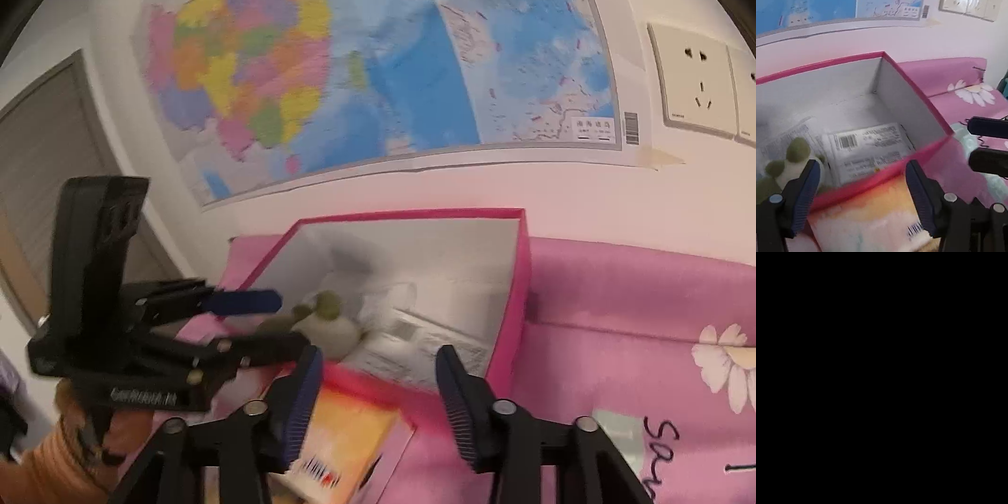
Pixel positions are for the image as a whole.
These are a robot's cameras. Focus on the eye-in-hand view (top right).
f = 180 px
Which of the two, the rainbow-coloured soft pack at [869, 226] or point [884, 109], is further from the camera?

Point [884, 109]

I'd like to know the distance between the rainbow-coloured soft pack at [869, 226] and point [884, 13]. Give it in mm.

305mm

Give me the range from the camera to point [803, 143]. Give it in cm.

18.3cm

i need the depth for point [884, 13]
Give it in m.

0.255m

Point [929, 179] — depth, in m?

0.093m

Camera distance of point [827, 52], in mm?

267mm

